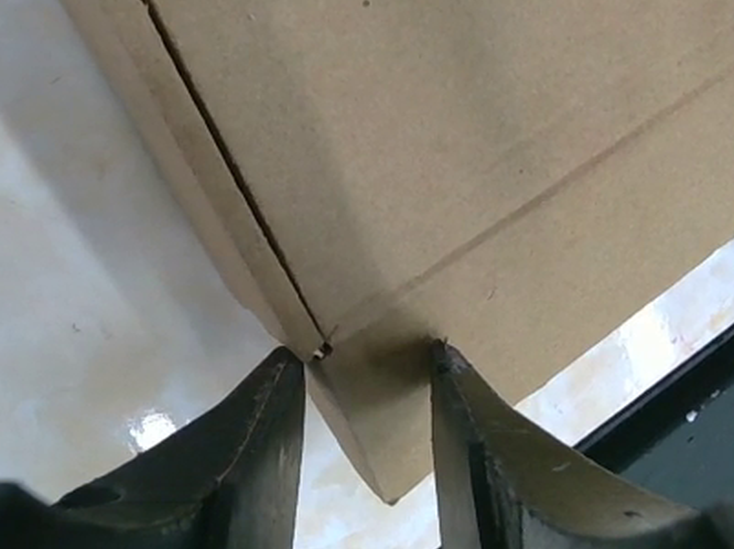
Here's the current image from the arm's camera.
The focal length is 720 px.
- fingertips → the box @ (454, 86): 2.3 inches
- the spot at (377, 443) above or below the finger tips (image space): below
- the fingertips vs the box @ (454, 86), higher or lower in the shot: lower
